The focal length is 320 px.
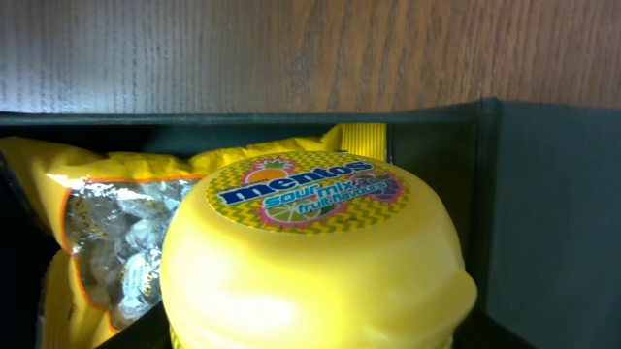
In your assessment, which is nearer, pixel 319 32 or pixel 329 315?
pixel 329 315

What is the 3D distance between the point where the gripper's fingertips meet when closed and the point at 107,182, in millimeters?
92

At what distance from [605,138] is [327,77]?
0.555 feet

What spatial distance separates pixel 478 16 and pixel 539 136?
76mm

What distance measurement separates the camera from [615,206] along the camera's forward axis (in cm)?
19.1

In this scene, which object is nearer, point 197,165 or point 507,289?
point 197,165

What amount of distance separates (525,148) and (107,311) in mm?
233

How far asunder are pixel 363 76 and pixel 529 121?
0.330 ft

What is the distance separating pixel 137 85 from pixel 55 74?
0.040 meters

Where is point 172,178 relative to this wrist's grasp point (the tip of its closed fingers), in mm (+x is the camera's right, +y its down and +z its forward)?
(-56, -32, 35)

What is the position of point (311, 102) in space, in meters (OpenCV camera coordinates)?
(0.002, -0.038, 0.168)

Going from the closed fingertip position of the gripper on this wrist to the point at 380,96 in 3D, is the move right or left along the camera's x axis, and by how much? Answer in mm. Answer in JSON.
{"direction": "right", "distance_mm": 40}

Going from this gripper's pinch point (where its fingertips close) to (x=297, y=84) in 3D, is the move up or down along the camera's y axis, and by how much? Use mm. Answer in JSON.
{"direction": "up", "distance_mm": 82}

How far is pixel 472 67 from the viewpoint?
173 mm

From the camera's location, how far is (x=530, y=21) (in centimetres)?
17.2

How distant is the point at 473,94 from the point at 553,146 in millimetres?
59

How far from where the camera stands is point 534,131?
18.0 centimetres

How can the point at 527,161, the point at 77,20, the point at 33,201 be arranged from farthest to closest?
the point at 527,161
the point at 77,20
the point at 33,201

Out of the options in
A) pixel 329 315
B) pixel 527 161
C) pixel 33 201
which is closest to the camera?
pixel 329 315

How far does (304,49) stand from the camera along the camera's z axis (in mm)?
165

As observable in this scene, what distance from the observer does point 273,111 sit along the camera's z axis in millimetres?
167

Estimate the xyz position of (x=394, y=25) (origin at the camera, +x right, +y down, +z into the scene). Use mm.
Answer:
(46, -79, 167)

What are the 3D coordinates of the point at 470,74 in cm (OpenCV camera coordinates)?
(9.0, -5.5, 17.3)

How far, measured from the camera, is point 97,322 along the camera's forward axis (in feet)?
0.466

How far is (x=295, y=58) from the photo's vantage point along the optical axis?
16.5 cm

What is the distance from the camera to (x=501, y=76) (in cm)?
17.5

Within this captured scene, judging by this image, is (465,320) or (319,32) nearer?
(465,320)
